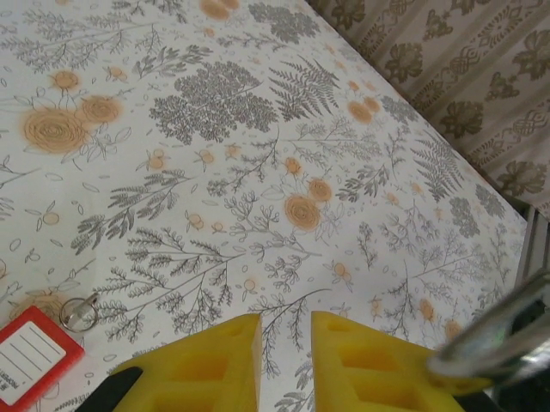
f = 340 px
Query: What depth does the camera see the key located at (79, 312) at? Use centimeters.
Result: Approximately 20.7cm.
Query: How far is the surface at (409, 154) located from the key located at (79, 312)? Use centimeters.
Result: Just about 43.4cm.
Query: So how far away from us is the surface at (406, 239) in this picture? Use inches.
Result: Maybe 15.0in.
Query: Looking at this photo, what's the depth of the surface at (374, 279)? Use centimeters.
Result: It's about 32.9cm away.
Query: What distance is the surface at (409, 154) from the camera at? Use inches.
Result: Around 18.7in.
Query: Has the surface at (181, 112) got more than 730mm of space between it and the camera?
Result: no
